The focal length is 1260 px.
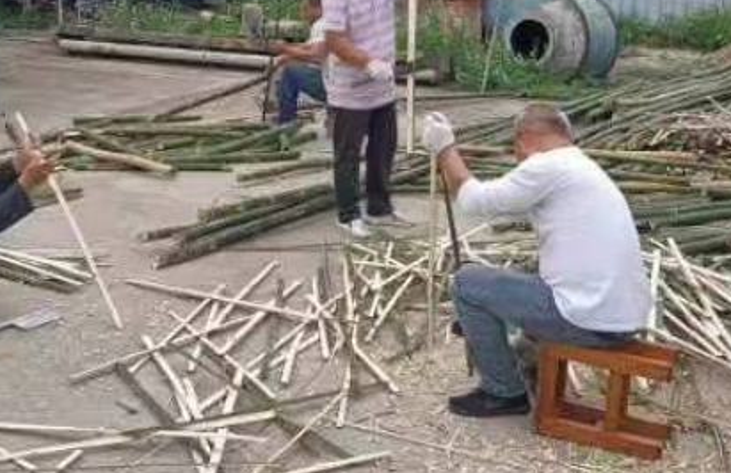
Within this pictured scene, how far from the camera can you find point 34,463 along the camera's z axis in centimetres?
446

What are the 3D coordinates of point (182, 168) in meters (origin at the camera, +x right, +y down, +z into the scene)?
(-1.33, -0.50, 9.16)

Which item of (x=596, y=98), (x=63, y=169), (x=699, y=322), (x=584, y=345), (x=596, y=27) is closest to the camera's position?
(x=584, y=345)

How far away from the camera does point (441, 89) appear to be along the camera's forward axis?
45.7 ft

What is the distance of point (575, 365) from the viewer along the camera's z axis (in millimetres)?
5504

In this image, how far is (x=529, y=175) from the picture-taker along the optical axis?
459cm

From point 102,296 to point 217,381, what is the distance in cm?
131

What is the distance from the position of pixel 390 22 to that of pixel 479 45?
7.95 metres

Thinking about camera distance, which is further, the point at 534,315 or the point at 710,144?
the point at 710,144

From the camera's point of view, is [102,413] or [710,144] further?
[710,144]

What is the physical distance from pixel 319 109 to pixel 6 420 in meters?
7.18

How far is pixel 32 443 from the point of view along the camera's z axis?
4.64m

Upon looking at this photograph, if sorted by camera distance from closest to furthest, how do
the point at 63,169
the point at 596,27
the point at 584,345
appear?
the point at 584,345
the point at 63,169
the point at 596,27

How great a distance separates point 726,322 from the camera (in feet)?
19.1

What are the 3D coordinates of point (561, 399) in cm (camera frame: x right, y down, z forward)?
(74, 62, 481)

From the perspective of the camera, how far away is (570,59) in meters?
14.6

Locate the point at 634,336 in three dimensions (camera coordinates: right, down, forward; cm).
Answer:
(100, 37, 469)

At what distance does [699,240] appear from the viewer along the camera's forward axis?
264 inches

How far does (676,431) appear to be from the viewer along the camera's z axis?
16.1 ft

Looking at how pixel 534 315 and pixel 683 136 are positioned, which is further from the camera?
pixel 683 136

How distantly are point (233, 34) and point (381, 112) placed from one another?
8821 millimetres

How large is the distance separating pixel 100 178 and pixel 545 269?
5006mm

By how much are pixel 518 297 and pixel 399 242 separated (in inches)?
98.4
